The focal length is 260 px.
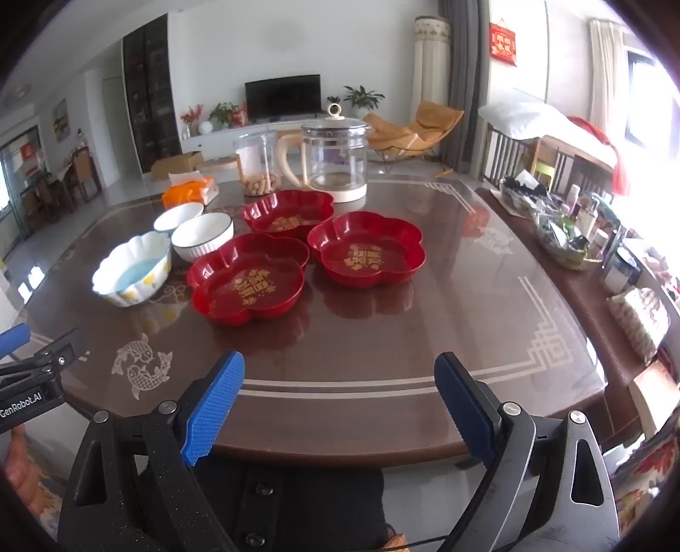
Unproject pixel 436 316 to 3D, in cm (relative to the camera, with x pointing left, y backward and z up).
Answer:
(-13.1, -32.5, -4.6)

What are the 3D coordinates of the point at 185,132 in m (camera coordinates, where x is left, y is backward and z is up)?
(1.880, -2.488, 1.850)

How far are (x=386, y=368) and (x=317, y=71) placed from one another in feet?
10.13

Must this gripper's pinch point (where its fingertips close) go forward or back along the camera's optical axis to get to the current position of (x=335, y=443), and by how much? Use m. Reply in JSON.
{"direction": "forward", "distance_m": 0.082}

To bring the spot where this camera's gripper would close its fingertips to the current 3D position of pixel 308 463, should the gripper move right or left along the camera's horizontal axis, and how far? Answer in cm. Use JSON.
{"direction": "left", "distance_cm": 2.7}

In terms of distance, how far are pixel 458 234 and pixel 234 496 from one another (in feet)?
1.79

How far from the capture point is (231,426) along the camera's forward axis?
0.22 meters

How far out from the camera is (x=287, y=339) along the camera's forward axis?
11.98 inches

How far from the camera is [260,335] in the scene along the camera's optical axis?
0.31 meters

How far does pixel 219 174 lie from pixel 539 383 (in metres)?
2.90

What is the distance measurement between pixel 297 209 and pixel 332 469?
0.47m

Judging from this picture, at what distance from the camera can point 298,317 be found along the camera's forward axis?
330 millimetres

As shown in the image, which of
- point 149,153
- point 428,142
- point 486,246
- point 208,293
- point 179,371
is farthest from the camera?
point 149,153

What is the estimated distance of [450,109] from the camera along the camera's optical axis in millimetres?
1721

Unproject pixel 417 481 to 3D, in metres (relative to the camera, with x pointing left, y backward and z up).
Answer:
(-0.135, -0.331, -0.337)

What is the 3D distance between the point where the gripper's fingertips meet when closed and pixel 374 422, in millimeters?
145

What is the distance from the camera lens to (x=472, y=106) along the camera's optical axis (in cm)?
180.7

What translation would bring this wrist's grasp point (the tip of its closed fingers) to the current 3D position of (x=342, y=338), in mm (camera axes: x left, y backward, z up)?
(-6, -175, -31)

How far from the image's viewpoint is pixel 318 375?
0.27 meters

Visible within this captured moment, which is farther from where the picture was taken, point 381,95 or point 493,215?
point 381,95

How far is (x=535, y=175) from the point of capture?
1.49 meters

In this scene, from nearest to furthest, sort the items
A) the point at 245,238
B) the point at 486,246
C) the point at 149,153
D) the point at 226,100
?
the point at 245,238, the point at 486,246, the point at 226,100, the point at 149,153

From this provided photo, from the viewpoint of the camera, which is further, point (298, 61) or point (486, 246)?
point (298, 61)

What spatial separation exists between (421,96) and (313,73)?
1.20m

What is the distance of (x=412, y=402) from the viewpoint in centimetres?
24.0

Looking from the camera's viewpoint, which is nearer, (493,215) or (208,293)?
(208,293)

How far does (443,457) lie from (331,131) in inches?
22.26
